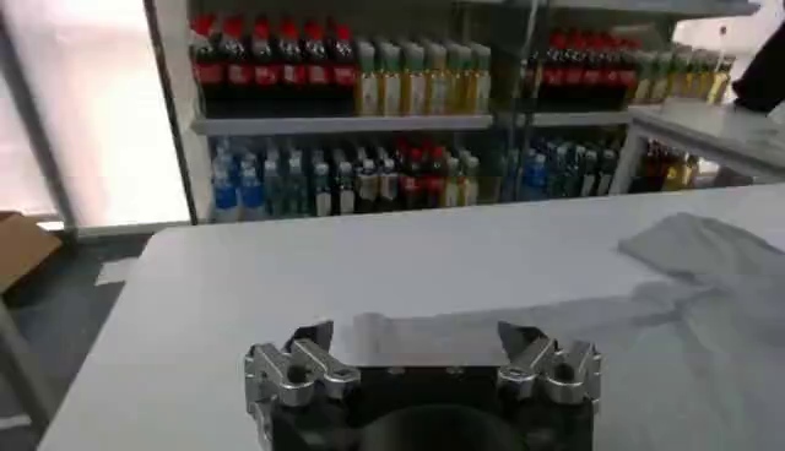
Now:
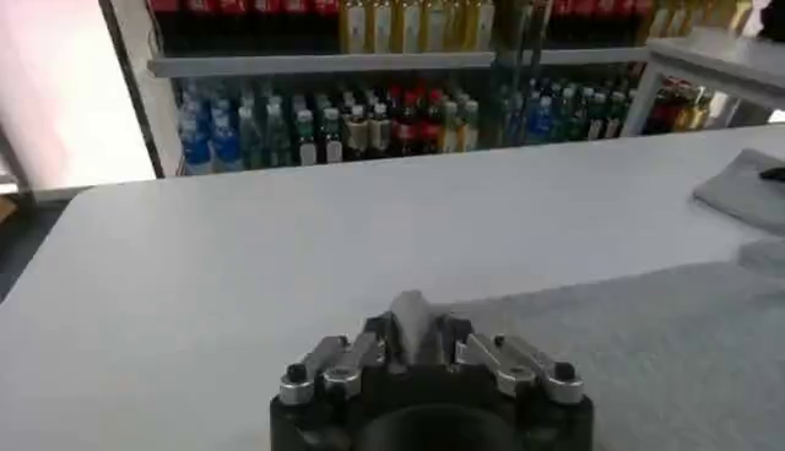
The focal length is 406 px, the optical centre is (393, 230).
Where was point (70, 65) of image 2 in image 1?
[122, 121]
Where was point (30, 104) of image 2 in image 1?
[84, 153]
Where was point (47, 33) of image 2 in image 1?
[107, 95]
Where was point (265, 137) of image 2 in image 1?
[286, 187]
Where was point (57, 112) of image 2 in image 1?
[105, 160]
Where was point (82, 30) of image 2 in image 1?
[136, 92]
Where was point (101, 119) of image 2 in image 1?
[142, 166]
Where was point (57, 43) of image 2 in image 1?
[113, 103]
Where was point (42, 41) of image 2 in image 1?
[102, 101]
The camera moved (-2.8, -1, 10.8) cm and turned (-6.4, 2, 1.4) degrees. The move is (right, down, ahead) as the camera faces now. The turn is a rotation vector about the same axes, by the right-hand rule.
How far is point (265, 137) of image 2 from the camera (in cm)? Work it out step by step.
Match in image 1: (286, 187)
Lens distortion: small
With the camera's turn undone = (286, 187) rotated by (6.4, -2, -1.4) degrees = (267, 143)
Disparity in y = 143 − 137 = 6 px, too small to triangulate
Depth ≈ 109.5 cm
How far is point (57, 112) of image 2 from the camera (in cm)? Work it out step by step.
Match in image 1: (105, 160)
Lens distortion: small
With the camera's turn undone = (105, 160) rotated by (6.4, -2, -1.4) degrees = (73, 117)
Disparity in x = 73 − 57 = 16 px
Pixels from centre = 73 − 393 = -320 px
Depth = (focal length × move right − pixels from centre × move ahead) ÷ disparity = (406 × (-2.8) − (-320) × 10.8) ÷ 16 = (-1136.8 − (-3456)) ÷ 16 = 2319.2 ÷ 16 = 144.9 cm
